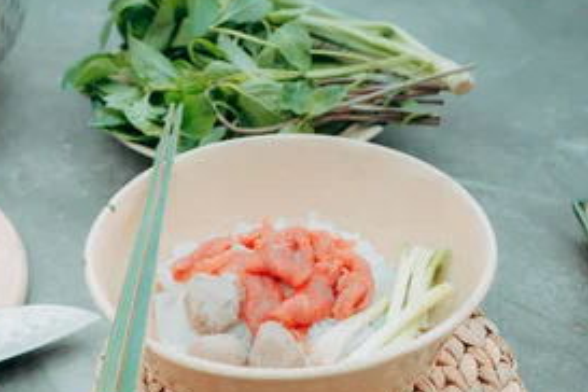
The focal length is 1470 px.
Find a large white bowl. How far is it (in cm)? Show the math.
Pixel: (300, 197)
Edges: (89, 274), (494, 253)
Size in pixels = √((494 - 89)² + (274 - 253)²) = 406 px
Real size ≈ 23.1 cm
Depth = focal length × real size / size in pixels = 1470 × 23.1 / 406 = 83.6 cm
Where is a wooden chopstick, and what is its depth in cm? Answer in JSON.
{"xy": [136, 287], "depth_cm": 73.1}
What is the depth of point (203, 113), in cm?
95.0
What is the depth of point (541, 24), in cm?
114.9
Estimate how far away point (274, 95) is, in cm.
95.4
